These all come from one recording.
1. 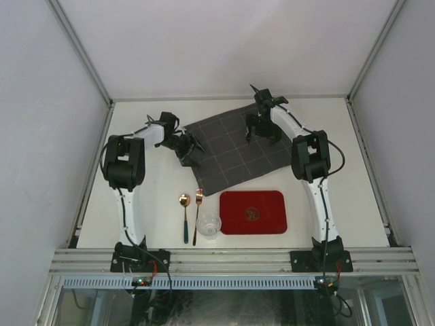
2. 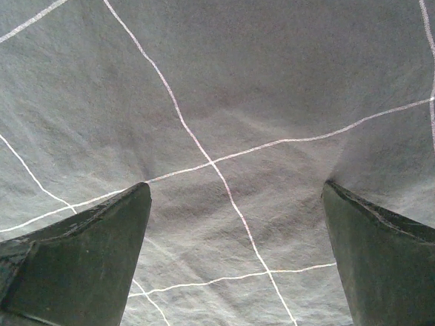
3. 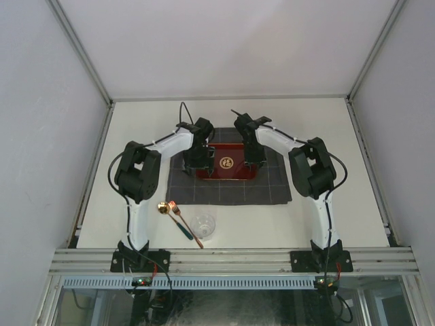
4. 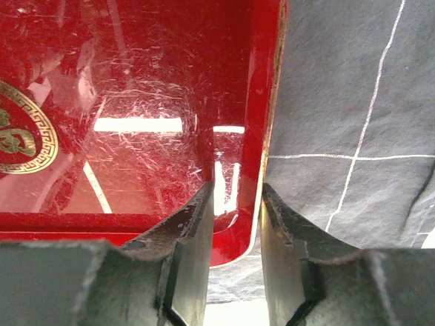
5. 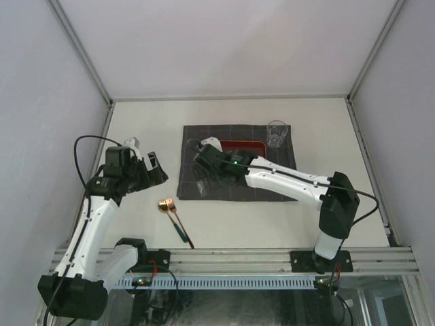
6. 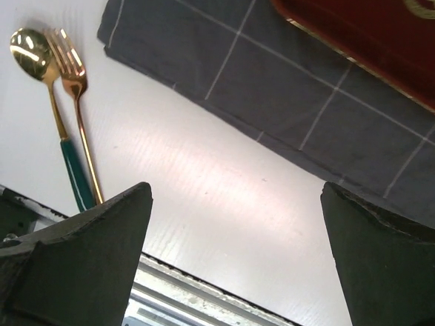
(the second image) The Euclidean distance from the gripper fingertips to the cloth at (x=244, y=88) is five centimetres.
